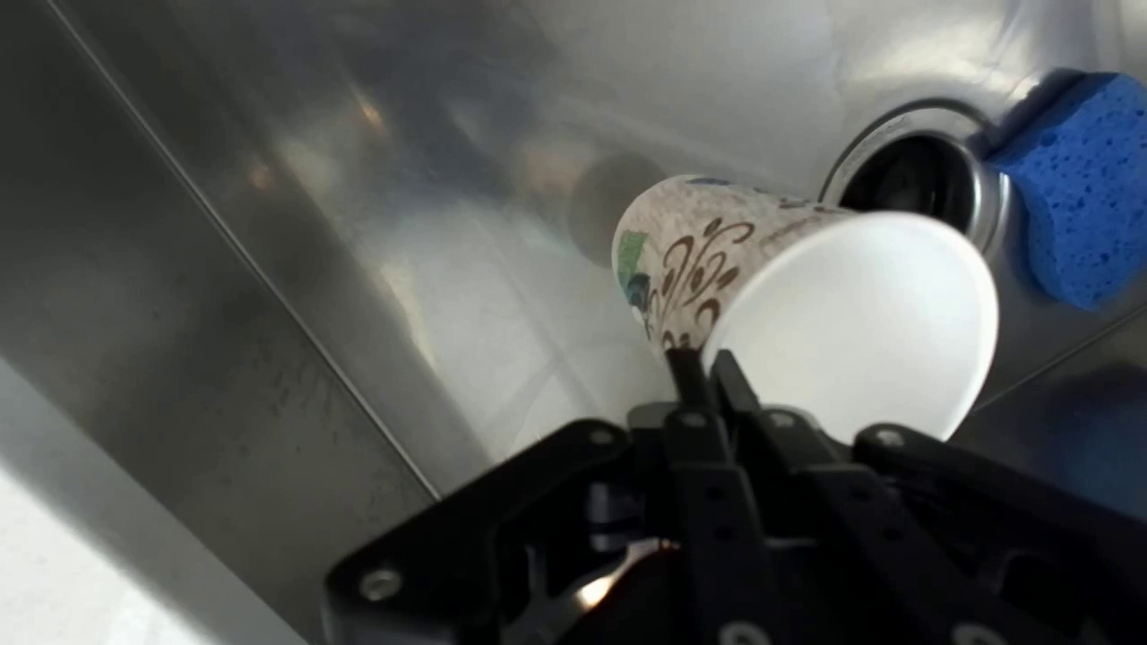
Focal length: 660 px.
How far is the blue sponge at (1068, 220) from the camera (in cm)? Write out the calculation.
Actual size ≈ 11.1 cm
Edge pixels: (1068, 90), (1068, 302)
Apparent size = 302 − 90 = 212 px
Distance from the camera = focal length × actual size / apparent size = 660 × 11.1 / 212 = 34.6 cm
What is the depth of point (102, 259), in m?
0.16
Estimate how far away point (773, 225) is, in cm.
17.0
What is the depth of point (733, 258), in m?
0.17
